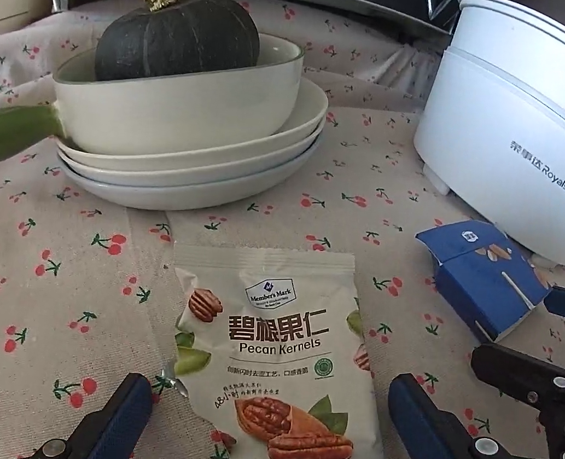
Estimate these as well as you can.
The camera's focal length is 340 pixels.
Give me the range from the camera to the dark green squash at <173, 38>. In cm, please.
Roughly 14.2 cm
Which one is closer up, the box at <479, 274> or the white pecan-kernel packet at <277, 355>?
The white pecan-kernel packet
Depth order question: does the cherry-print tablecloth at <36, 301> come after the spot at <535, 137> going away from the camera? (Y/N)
N
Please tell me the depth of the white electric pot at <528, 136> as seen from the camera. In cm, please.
Roughly 18.3 cm
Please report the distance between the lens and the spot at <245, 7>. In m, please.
Roughly 0.248 m
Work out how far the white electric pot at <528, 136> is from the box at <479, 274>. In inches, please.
Roughly 4.6 in
